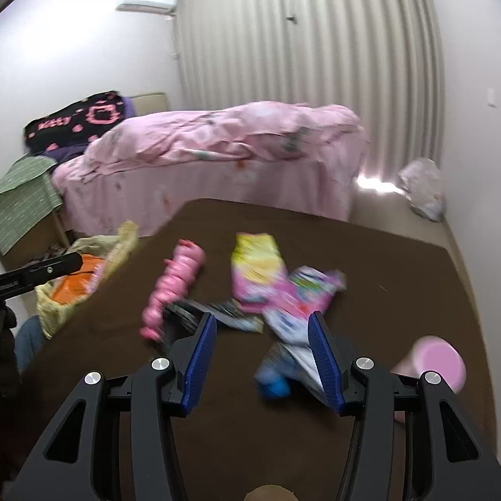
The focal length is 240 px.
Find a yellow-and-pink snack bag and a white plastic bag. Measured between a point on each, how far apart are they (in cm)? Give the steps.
Yellow-and-pink snack bag: pixel (258, 270), depth ≈ 29.5 cm
White plastic bag: pixel (425, 189), depth ≈ 135.9 cm
Gap in the image plane ≈ 128.0 cm
Depth gap = 135.9 - 29.5 = 106.4 cm
Total distance = √(gap in the image plane² + depth gap²) = √(128.0² + 106.4²) = 166.4 cm
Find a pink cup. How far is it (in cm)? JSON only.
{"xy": [439, 366], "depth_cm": 12.9}
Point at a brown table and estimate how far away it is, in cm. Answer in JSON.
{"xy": [396, 262], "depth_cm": 33.7}
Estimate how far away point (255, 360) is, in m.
0.213
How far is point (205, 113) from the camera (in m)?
0.784
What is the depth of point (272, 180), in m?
0.521
